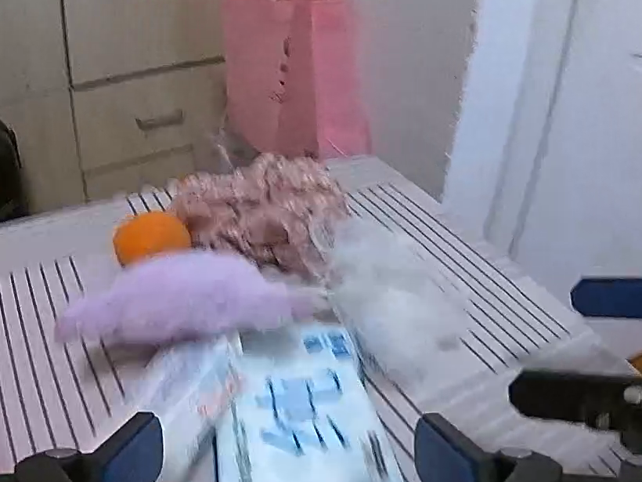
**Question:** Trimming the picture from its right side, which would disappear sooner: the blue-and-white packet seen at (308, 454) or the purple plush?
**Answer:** the blue-and-white packet

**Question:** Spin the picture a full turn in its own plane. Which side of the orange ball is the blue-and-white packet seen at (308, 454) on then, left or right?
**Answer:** right

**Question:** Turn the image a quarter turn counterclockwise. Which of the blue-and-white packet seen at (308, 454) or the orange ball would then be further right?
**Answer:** the blue-and-white packet

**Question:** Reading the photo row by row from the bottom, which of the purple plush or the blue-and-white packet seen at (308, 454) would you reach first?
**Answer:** the blue-and-white packet

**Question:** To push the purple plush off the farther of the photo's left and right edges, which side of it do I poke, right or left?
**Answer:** left

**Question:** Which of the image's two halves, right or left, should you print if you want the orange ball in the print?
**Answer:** left

